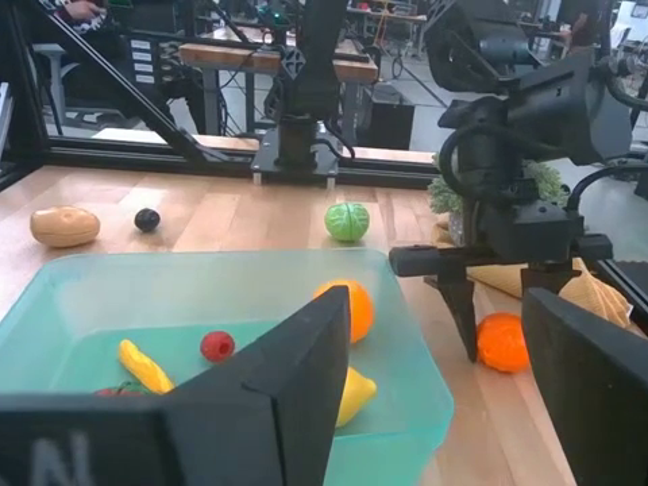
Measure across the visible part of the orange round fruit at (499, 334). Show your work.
Actual size ≈ 4.8 cm
Opposite edges: (495, 313), (506, 371)
Apparent size = sqrt((506 - 495)^2 + (371 - 313)^2) = 59 px
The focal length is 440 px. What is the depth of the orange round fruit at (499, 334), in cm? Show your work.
Distance = focal length * actual size / apparent size = 440 * 4.8 / 59 = 35.8 cm
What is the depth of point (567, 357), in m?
0.081
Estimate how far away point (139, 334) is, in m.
0.352
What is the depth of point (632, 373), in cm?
6.4
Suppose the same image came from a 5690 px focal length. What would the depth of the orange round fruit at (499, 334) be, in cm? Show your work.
Distance = focal length * actual size / apparent size = 5690 * 4.8 / 59 = 462.9 cm
